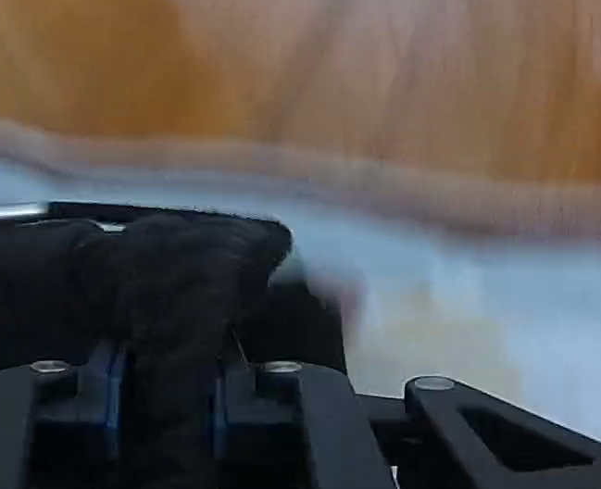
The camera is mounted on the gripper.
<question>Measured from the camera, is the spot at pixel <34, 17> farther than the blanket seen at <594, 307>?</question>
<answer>Yep</answer>
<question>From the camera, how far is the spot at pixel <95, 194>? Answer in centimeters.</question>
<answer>Somewhere near 36.2 centimeters.</answer>
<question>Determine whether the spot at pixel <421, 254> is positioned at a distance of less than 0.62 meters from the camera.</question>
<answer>Yep</answer>
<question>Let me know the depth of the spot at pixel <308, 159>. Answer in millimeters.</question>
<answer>344 millimeters.</answer>
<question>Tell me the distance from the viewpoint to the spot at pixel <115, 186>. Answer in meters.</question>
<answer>Around 0.363 meters.</answer>
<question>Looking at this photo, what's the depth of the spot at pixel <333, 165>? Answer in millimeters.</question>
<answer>337 millimeters, roughly.</answer>
